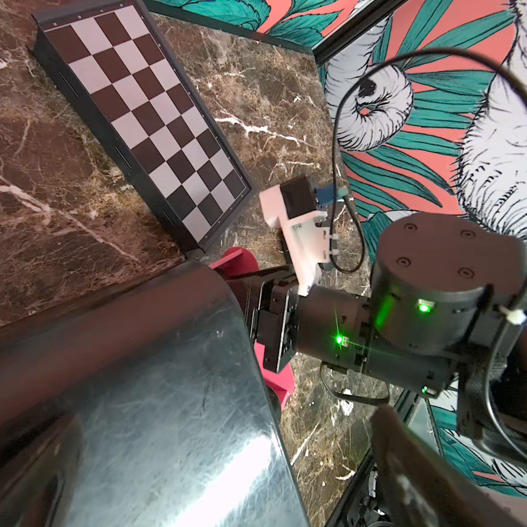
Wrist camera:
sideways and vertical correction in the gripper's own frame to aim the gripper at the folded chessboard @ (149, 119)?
left 0.078 m / up 0.069 m
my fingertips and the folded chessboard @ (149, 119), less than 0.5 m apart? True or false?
true
